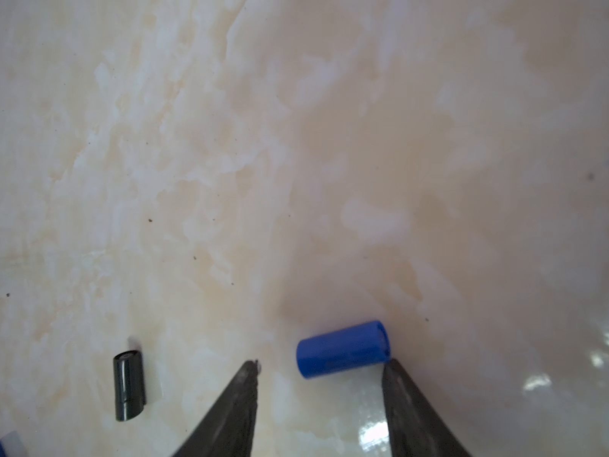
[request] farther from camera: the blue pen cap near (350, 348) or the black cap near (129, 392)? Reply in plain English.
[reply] Looks like the black cap.
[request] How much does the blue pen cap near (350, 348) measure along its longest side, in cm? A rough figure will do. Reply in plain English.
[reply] About 4cm, I think.
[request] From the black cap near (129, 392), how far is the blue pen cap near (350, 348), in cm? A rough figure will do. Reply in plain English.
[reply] Straight line: 14cm.
